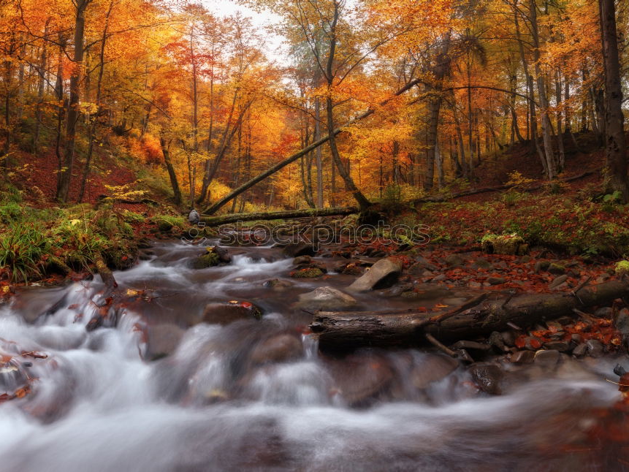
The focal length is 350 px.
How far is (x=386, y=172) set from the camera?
2507cm

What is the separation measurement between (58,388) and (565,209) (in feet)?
31.4

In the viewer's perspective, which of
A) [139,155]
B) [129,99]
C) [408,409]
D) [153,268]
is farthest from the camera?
[139,155]

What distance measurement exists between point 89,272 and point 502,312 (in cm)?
651

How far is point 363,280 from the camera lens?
636 cm

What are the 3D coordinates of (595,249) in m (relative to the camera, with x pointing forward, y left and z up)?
(6.02, -4.77, -0.23)

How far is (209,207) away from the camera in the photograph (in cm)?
1580

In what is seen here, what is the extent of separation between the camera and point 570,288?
4678 mm

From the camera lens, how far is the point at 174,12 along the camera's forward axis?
12866mm

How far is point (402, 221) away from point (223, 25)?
11.3m

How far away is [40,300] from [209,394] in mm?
3166

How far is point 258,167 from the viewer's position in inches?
1239

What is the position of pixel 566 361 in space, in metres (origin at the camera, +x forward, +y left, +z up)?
(3.52, -2.52, -1.25)

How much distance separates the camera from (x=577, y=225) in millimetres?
6907

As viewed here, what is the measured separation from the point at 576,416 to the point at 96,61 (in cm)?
1881

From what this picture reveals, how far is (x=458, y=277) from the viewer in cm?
623

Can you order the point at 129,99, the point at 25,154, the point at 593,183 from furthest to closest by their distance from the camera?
1. the point at 129,99
2. the point at 25,154
3. the point at 593,183

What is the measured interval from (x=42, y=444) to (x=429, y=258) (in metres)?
6.95

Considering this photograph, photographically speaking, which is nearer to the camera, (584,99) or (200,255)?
(200,255)

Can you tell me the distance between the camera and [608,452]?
2278 millimetres

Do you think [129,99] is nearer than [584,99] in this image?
No

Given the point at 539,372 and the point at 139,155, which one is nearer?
the point at 539,372

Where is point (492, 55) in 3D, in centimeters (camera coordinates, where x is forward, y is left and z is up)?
(1844, -936, 952)
